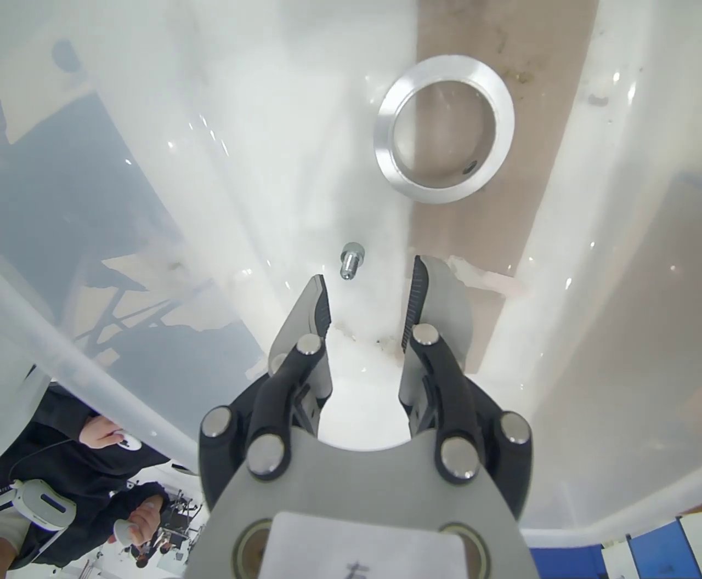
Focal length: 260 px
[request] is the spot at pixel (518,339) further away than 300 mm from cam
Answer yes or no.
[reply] no
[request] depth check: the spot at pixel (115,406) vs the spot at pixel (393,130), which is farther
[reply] the spot at pixel (393,130)
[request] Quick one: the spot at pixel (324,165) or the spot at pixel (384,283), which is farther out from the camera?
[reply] the spot at pixel (384,283)
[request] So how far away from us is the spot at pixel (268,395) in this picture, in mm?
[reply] 72 mm
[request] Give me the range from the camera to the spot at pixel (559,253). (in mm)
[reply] 136 mm
